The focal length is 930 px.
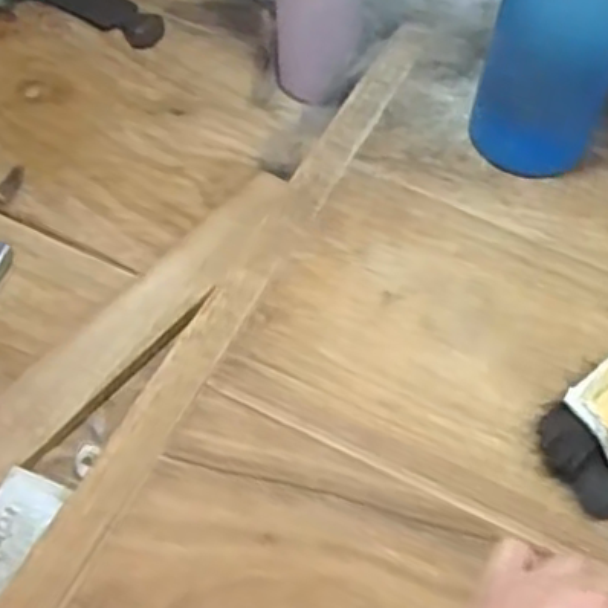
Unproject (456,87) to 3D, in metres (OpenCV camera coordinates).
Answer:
(0.109, -0.155, 0.652)

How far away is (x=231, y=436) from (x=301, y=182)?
18.3 cm

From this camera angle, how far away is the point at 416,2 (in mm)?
699

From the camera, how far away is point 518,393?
526mm

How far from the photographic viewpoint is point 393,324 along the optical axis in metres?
0.56

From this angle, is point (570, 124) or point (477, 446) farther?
point (570, 124)

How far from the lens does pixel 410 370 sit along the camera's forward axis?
0.54m

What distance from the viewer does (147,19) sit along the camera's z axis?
2.482ft

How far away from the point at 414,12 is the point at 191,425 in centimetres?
36.7

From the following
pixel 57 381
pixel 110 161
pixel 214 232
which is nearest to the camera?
pixel 57 381

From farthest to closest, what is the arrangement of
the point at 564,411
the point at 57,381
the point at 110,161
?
the point at 110,161
the point at 57,381
the point at 564,411

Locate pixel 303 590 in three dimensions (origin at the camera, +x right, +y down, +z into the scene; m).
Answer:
(0.000, 0.139, 0.469)

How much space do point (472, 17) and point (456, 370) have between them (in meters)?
0.29

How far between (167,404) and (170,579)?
3.67 inches

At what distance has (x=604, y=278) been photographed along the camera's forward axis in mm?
570

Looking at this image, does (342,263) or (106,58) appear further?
(106,58)

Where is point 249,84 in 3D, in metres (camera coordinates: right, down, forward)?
(-0.042, -0.169, 0.713)

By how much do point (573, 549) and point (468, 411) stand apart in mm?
90

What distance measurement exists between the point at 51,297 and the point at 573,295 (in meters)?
0.33

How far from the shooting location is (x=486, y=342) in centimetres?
54.4

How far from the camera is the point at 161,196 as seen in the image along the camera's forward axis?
0.65m

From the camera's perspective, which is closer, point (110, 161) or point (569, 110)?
point (569, 110)

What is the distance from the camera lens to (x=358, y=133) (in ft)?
2.08
